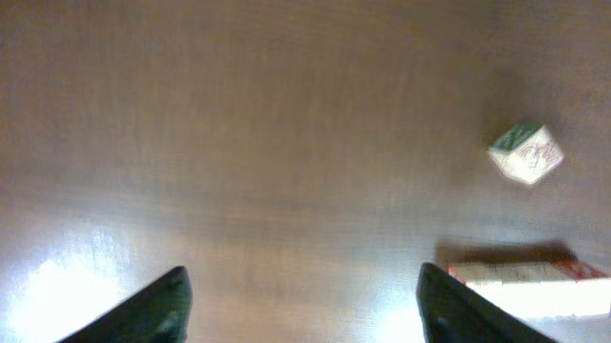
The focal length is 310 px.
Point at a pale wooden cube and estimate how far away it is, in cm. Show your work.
Location: (525, 152)
Edge pixels: (502, 171), (550, 134)
Span in pixels = √((550 - 502)² + (171 - 134)²) = 61 px
True span ≈ 4.4 cm
Distance = focal length · true span / span in pixels = 310 · 4.4 / 61 = 22.4 cm
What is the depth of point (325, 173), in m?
0.25
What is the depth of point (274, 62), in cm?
23.0
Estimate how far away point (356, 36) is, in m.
0.23
